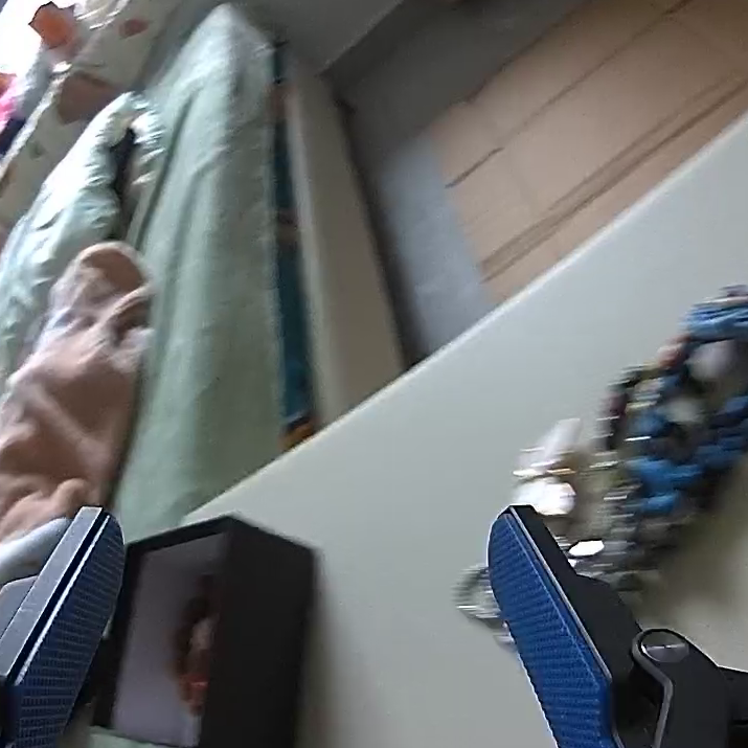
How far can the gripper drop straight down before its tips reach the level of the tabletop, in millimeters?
134 millimetres
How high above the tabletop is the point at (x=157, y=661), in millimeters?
28 millimetres
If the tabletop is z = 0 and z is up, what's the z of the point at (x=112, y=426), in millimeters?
19 millimetres
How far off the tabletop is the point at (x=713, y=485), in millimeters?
0 millimetres
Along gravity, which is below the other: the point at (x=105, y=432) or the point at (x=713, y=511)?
the point at (x=713, y=511)
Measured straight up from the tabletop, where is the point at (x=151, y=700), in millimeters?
29 millimetres
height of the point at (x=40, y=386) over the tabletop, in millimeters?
79 millimetres
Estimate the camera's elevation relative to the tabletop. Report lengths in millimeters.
218 millimetres
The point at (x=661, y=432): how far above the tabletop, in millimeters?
15 millimetres
